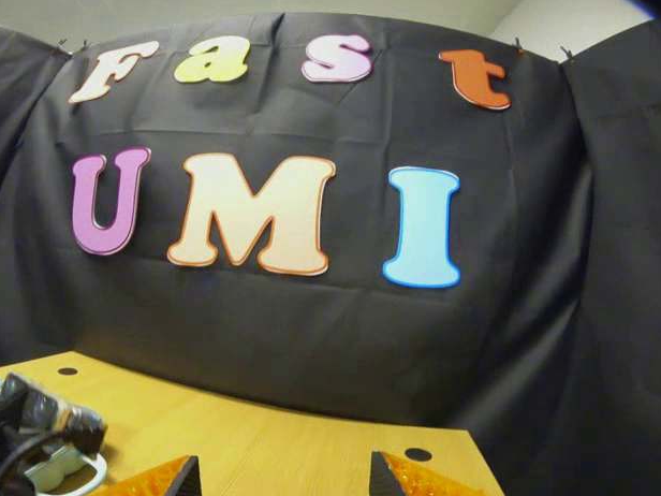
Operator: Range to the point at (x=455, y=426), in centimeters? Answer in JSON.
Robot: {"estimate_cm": 66.9}
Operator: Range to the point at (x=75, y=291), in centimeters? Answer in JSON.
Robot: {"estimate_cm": 73.1}
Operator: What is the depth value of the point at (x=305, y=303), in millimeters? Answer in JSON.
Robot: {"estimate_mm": 721}
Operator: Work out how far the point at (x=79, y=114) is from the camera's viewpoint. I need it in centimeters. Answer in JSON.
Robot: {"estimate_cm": 83.0}
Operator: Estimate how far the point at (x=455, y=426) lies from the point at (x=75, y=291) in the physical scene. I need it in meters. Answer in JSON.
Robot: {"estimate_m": 1.058}
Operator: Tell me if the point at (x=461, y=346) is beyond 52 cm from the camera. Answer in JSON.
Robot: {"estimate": true}
